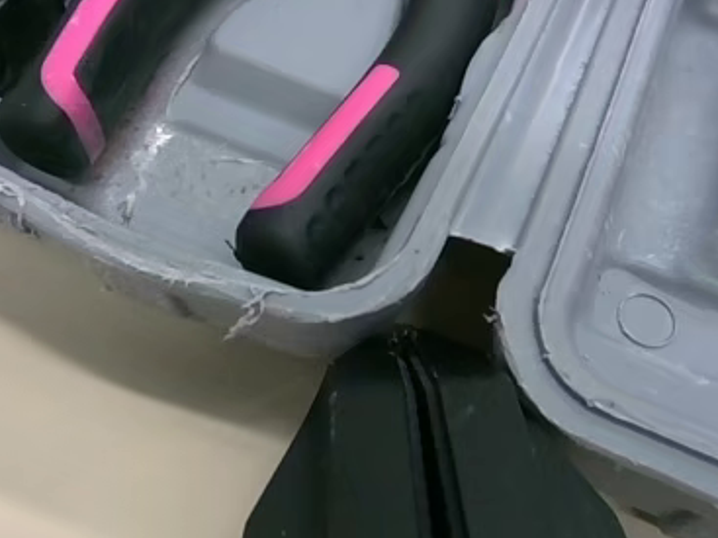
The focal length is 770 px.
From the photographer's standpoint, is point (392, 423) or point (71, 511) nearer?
point (392, 423)

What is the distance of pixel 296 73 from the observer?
0.376 ft

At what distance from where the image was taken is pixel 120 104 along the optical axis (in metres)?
0.108

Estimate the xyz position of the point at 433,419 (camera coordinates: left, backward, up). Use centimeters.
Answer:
(-0.7, -7.3, -1.4)

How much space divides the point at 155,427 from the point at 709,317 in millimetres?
72

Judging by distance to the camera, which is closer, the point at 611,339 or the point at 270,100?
the point at 611,339

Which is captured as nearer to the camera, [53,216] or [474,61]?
[53,216]

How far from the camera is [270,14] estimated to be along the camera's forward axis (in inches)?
4.75

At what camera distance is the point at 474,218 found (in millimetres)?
91

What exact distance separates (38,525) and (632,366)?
0.244ft

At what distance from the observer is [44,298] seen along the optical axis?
10.9cm

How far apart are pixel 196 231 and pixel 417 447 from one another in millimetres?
46

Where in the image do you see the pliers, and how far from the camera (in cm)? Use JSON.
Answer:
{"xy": [372, 145], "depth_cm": 10.0}

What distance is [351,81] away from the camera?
0.113 meters

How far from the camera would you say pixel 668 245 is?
4.00 inches

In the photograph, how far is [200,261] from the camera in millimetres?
86

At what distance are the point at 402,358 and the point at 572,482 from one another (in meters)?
0.023

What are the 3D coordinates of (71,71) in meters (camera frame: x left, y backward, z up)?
(0.037, -0.099, 0.025)
